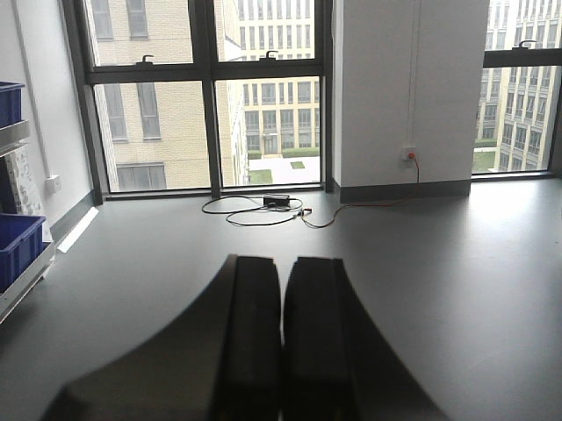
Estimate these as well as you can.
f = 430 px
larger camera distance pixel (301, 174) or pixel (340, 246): pixel (301, 174)
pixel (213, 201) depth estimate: 2.8 metres
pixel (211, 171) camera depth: 2.8 metres
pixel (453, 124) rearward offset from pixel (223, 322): 2.5 metres
